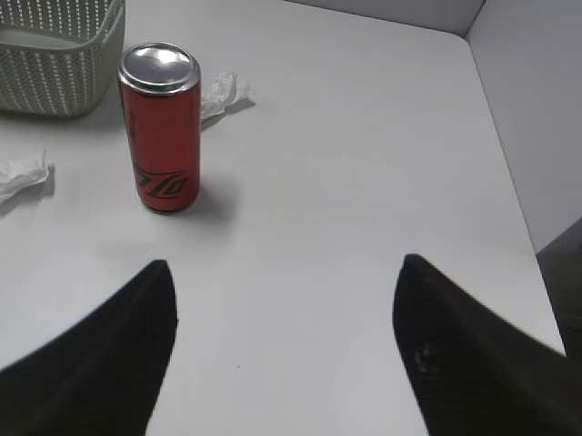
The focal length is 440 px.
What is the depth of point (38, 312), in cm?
32.6
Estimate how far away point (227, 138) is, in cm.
46.5
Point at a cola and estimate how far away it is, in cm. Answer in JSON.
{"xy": [162, 127], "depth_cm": 31.3}
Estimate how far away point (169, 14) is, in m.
0.584
